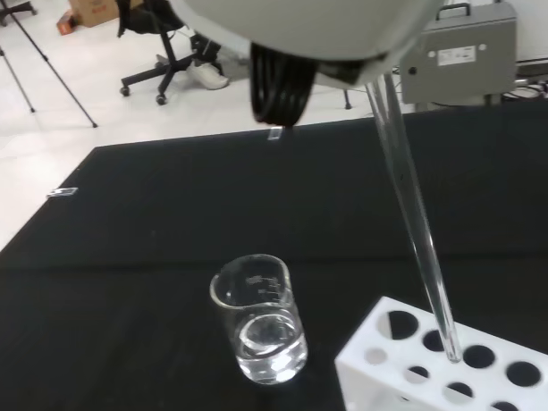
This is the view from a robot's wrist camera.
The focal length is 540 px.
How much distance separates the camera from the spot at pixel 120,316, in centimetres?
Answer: The spot at pixel 120,316 sits 60.6 cm from the camera.
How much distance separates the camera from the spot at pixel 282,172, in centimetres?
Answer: The spot at pixel 282,172 sits 79.4 cm from the camera.
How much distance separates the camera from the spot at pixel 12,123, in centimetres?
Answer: The spot at pixel 12,123 sits 342.0 cm from the camera.
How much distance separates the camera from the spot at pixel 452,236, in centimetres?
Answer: The spot at pixel 452,236 sits 60.5 cm from the camera.
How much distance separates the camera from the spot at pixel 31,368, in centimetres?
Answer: The spot at pixel 31,368 sits 56.8 cm from the camera.
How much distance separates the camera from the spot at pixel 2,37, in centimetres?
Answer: The spot at pixel 2,37 sits 527.7 cm from the camera.
